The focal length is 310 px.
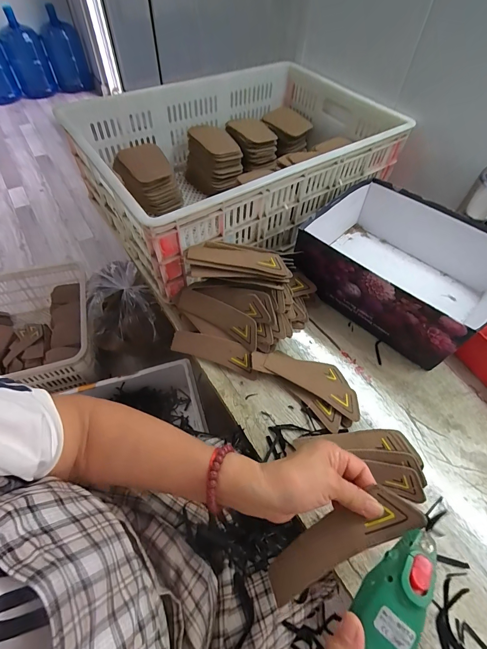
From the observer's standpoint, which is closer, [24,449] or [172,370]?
[24,449]

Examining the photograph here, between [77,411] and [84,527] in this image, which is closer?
[84,527]

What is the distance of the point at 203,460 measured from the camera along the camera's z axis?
29.2 cm

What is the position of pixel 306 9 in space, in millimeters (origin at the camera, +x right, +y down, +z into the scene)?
(161, -800, 792)

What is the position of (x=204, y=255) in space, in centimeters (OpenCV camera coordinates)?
(-6.3, -11.2, 50.3)

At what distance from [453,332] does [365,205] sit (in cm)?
38.7

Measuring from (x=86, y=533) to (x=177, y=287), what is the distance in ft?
1.32

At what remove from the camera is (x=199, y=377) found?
1101 millimetres

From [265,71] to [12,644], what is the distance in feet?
3.53

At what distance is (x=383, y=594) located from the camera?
8.97 inches

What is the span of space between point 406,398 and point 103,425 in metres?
0.43

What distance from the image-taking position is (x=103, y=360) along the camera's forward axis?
1.01m

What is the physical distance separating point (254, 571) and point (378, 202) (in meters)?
0.70

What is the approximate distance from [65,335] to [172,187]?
67.5cm

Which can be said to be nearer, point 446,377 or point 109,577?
point 109,577

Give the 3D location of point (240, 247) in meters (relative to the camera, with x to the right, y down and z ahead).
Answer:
(-0.005, -0.130, 0.527)

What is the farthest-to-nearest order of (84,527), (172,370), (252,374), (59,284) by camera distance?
(59,284), (172,370), (252,374), (84,527)

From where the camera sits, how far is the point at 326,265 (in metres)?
0.53

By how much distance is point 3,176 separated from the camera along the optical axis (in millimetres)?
2215

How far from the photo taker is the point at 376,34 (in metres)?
0.93

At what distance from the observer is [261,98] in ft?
2.85

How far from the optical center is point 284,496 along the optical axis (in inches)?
10.67

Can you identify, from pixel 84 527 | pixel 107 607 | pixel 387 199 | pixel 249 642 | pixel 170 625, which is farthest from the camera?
pixel 387 199
